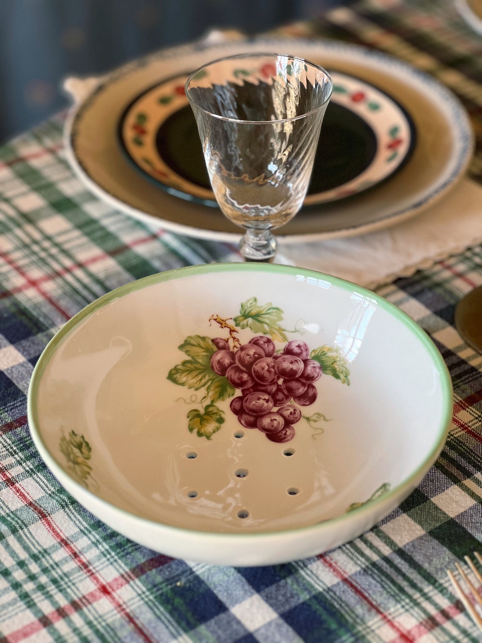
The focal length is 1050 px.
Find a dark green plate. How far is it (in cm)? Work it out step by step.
Position in the image: (337, 159)
Opposite edges: (121, 141), (414, 139)
Span in the image = sqrt((414 - 121)^2 + (141 - 139)^2) = 293 px
Actual span: about 20.9 cm
Depth = focal length * actual span / span in the image = 1050 * 20.9 / 293 = 74.9 cm
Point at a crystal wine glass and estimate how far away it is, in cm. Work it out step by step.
Position in the image: (259, 138)
Opposite edges: (259, 53), (259, 260)
Span in the image = 260 - 53 = 207 px
Actual span: about 11.7 cm
Depth = focal length * actual span / span in the image = 1050 * 11.7 / 207 = 59.3 cm
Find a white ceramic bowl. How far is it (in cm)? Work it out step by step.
Position in the image: (237, 466)
Opposite edges: (28, 411), (449, 411)
Span in the image = 449 - 28 = 421 px
Actual span: about 21.7 cm
Depth = focal length * actual span / span in the image = 1050 * 21.7 / 421 = 54.1 cm
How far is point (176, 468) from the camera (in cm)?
53.1
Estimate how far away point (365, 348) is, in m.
0.561
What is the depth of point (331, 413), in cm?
55.6
